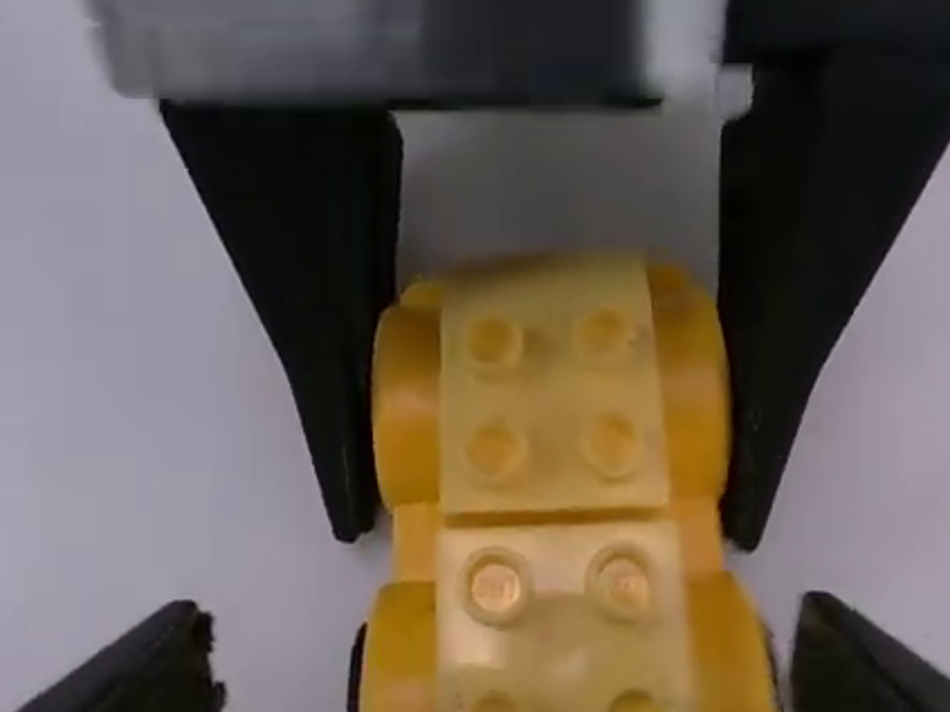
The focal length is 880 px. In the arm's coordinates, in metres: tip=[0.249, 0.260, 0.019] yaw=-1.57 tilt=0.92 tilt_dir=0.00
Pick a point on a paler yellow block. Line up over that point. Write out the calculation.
Paler yellow block: pixel (567, 683)
Spot straight below the gripper: (503, 665)
Offset right in the image ≈ 0.008 m
Offset up in the image ≈ -0.002 m
Image right, in the arm's axes = (cos(yaw), sin(yaw)) = (cos(-1.57), sin(-1.57)) = (0.001, -1.000)
Image up, in the arm's axes = (-sin(yaw), cos(yaw)) = (1.000, 0.001)
Move = offset right · image right + offset up · image up = 0.008 · (0.001, -1.000) + (-0.002) · (1.000, 0.001) = (-0.002, -0.008) m
Goal = tip + move = (0.249, 0.260) + (-0.002, -0.008) = (0.247, 0.252) m
Length of the move = √((-0.002)² + (-0.008)²) = 0.008 m
Lined up before moving (within 0.02 m)? 0.008 < 0.02, so yes
